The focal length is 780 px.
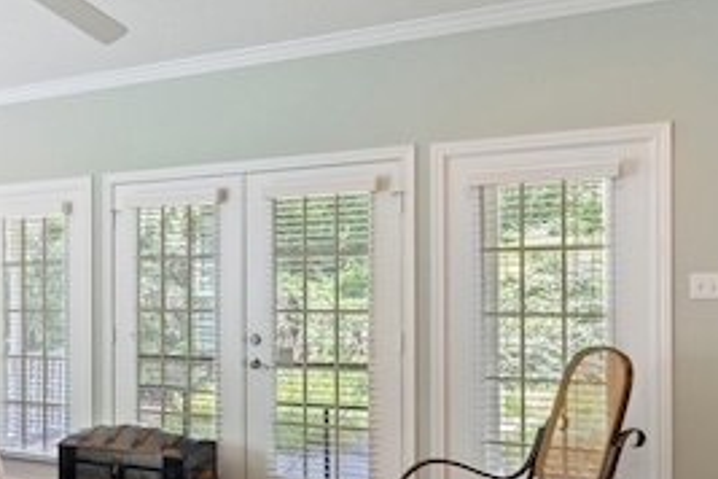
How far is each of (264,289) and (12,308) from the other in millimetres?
1870

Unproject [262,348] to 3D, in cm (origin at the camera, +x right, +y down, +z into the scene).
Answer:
(-56, 62, 440)

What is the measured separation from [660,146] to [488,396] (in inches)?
53.7

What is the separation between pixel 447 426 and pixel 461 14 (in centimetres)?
205

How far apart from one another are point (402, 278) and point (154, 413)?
1.69 m

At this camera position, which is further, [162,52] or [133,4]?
[162,52]

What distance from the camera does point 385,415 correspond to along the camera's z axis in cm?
419

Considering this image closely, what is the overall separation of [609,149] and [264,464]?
2.35 metres

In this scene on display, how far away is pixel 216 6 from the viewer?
3818 millimetres

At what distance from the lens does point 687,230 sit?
395 cm

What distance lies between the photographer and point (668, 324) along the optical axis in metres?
3.91

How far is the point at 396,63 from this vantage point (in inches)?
172

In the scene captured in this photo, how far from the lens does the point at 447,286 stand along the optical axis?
416 centimetres

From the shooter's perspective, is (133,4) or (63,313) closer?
(133,4)

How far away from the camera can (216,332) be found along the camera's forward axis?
4.48m

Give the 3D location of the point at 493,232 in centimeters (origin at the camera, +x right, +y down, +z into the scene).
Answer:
(61, -2, 415)

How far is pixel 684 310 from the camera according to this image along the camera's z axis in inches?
154

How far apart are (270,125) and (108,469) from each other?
7.02 feet

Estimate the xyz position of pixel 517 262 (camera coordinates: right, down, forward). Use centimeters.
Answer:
(72, 13, 410)

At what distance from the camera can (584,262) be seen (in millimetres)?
4032
